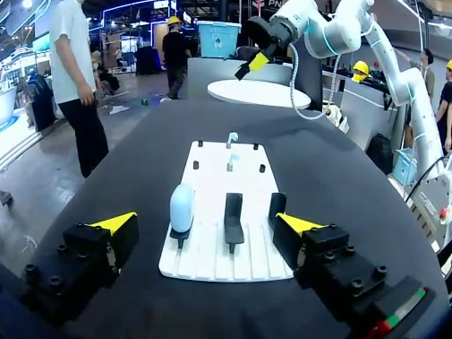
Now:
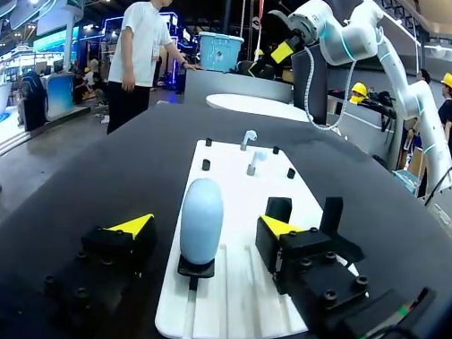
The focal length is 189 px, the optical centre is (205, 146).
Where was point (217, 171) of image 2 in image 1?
[204, 170]
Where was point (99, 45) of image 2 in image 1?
[100, 36]
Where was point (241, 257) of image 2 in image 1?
[210, 230]
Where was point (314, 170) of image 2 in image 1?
[291, 162]
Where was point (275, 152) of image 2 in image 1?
[255, 148]
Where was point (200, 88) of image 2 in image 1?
[201, 75]
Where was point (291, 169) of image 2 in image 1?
[262, 165]
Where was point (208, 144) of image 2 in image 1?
[200, 145]
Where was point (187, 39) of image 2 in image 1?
[188, 21]
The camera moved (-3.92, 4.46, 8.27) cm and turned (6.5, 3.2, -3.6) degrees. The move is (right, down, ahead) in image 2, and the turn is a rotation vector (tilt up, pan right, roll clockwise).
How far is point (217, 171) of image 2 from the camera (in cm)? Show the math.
Same point in image 1: (204, 170)
Lens distortion: small
Without the rotation = (204, 170) rotated by (-6.5, -3.2, 3.6) degrees = (191, 192)
Shift in x = 191 - 217 = -26 px
Pixels from centre = 191 - 205 = -14 px
Depth = (focal length * move right - pixels from centre * move ahead) / shift = (189 * (-3.92) - (-14) * 8.27) / (-26) = (-740.88 - (-115.78)) / (-26) = -625.1 / (-26) = 24.0 cm
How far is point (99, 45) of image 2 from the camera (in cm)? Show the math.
Same point in image 1: (100, 36)
Lens distortion: too large to triangulate
Depth: about 475.9 cm
